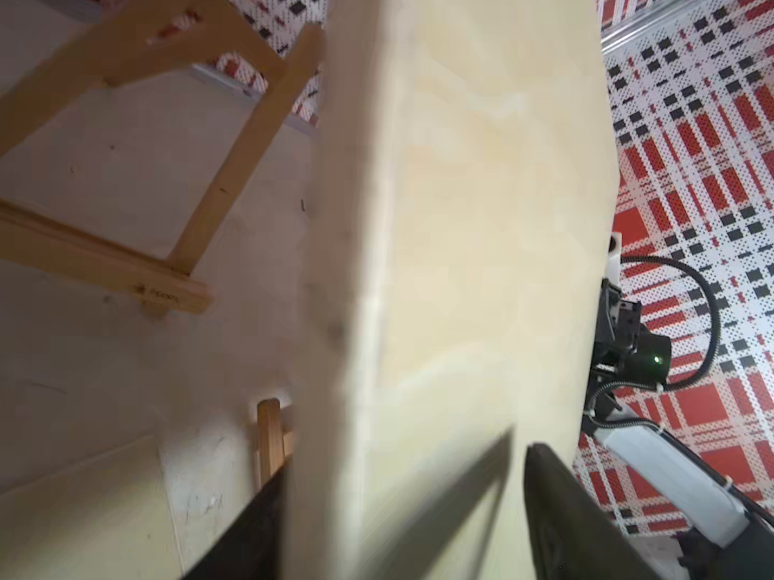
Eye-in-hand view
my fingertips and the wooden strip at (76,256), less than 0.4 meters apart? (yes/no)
Yes.
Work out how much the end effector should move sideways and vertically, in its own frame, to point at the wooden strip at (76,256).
0.235 meters to the left, 0.023 meters down.
